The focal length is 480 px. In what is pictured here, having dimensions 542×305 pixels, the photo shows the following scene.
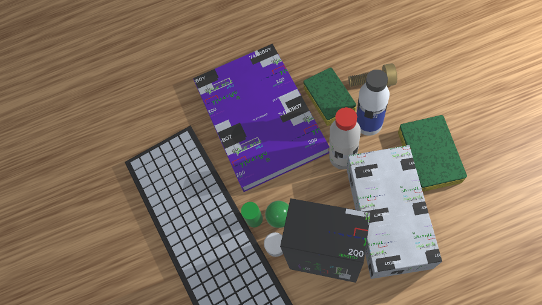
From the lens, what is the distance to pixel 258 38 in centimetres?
91.4

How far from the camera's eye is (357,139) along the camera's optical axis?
703mm

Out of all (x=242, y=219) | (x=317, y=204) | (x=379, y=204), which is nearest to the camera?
(x=317, y=204)

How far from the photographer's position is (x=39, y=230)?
80.8 cm

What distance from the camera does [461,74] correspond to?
837 millimetres

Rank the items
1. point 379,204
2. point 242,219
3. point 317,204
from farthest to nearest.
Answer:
point 242,219 → point 379,204 → point 317,204

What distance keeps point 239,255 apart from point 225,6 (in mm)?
500

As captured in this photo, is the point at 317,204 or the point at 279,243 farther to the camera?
the point at 279,243

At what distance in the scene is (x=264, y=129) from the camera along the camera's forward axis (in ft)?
2.658

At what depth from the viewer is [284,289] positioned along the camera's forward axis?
2.384 feet

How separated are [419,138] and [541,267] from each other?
257mm

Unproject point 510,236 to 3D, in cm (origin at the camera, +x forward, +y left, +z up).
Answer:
(72.1, -36.1, -12.7)

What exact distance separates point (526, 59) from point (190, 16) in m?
0.628

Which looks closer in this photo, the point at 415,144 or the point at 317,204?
the point at 317,204

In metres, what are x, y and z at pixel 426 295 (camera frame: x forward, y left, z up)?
(0.702, -0.228, -0.209)

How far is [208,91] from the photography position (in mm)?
852

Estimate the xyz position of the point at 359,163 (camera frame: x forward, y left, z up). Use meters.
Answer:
(0.727, -0.134, -0.017)

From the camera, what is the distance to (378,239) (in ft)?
2.227

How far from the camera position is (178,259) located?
0.745m

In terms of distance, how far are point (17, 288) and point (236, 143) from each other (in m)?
0.424

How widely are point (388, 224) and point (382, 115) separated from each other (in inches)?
6.92

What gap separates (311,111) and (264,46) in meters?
0.167

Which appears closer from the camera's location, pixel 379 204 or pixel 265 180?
pixel 379 204
